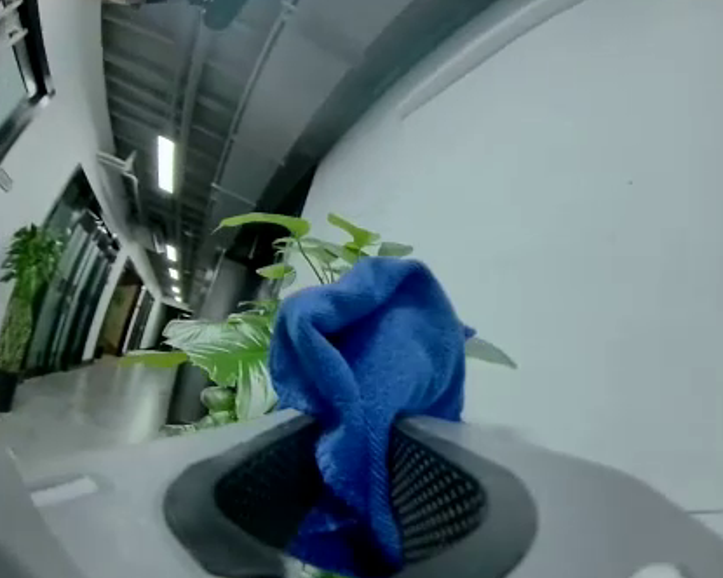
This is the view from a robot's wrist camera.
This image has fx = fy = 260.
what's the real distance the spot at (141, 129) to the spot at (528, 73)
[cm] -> 385.1 cm
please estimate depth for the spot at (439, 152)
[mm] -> It's about 1023 mm away.
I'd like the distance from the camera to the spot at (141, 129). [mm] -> It's roughly 2325 mm from the lens.
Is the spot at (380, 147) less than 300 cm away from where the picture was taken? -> yes
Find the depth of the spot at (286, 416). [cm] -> It's roughly 8.8 cm from the lens.
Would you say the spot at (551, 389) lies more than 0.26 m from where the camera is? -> yes
